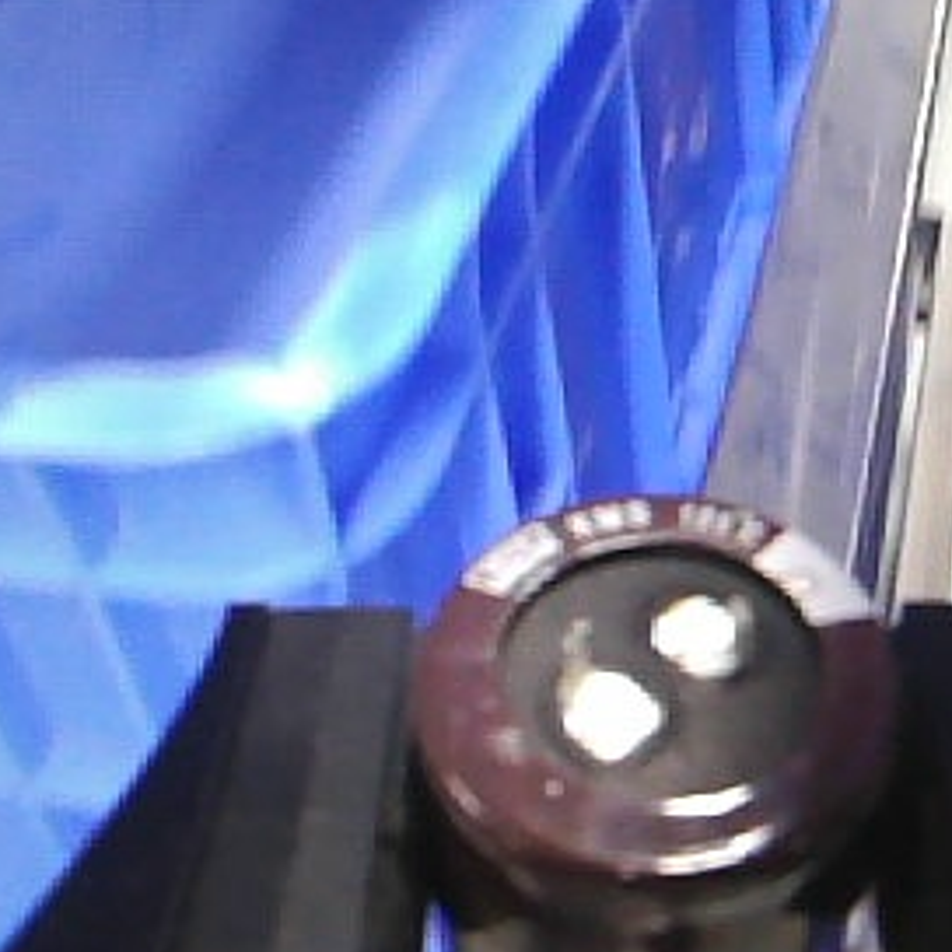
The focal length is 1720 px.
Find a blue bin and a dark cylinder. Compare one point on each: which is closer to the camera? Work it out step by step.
Blue bin: at (180, 1), depth ≈ 62.3 cm
Dark cylinder: at (656, 677), depth ≈ 9.7 cm
Comparison: 9.7 < 62.3
Closer: dark cylinder
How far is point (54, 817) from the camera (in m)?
0.271
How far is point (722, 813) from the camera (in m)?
0.090
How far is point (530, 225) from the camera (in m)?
0.267
